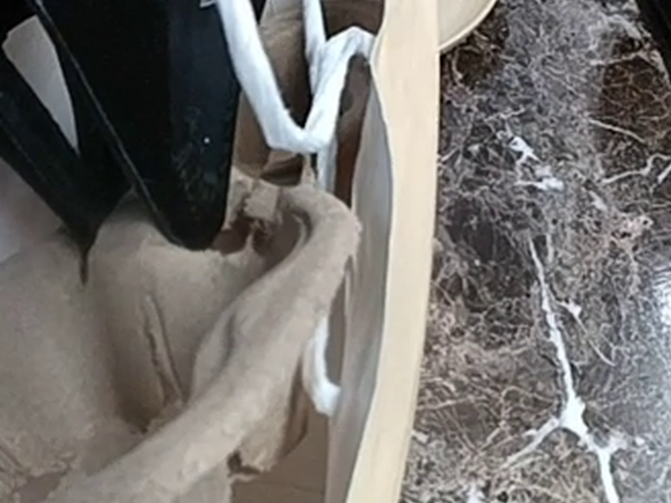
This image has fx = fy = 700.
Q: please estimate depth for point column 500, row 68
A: It's roughly 44.1 centimetres from the lens.
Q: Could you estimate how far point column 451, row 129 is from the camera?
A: I'd estimate 43.0 centimetres.
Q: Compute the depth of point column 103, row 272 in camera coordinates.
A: The camera is 14.7 centimetres from point column 103, row 272.
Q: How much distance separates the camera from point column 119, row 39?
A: Close to 9.9 centimetres.
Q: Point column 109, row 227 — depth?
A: Somewhere near 15.0 centimetres.
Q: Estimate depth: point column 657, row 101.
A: It's about 40.6 centimetres away.
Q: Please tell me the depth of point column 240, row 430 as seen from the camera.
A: Maybe 10.4 centimetres.
